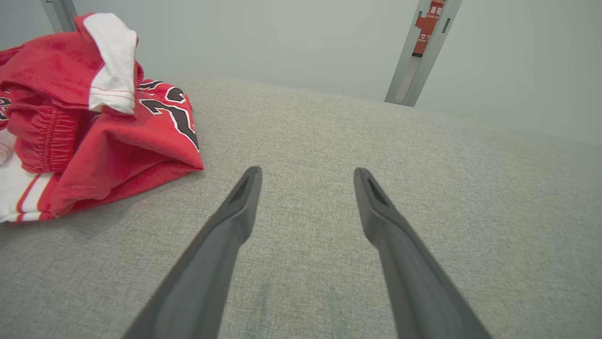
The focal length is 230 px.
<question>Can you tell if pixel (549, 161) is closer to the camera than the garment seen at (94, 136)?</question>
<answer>nope</answer>
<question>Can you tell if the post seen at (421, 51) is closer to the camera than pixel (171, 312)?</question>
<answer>nope</answer>
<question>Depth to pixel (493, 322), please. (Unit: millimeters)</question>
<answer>155 millimeters</answer>
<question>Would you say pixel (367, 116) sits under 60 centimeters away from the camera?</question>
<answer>yep</answer>
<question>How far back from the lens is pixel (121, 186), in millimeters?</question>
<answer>192 millimeters</answer>
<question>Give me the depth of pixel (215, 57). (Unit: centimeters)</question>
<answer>67.2 centimeters</answer>
